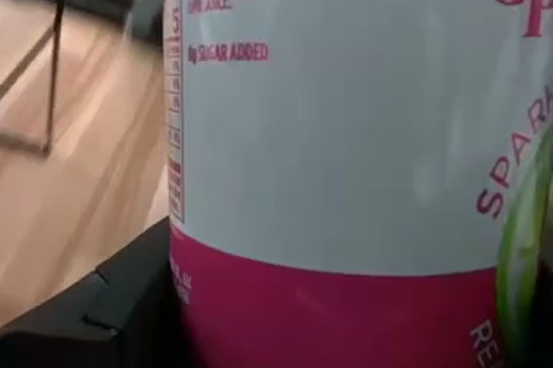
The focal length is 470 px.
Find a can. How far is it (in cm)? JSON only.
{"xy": [368, 136], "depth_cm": 6.0}
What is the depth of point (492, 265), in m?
0.065
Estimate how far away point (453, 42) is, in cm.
5.9
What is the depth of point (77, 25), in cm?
60.6
